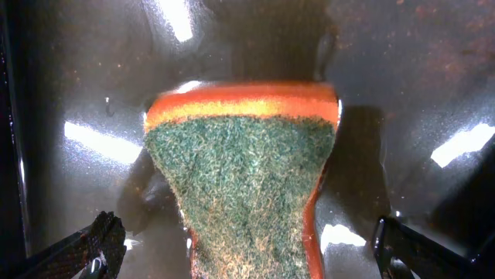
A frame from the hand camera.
Query: State the distance between the gripper fingertips and the sponge. Tell me briefly.
Result: My estimate: 38 millimeters.
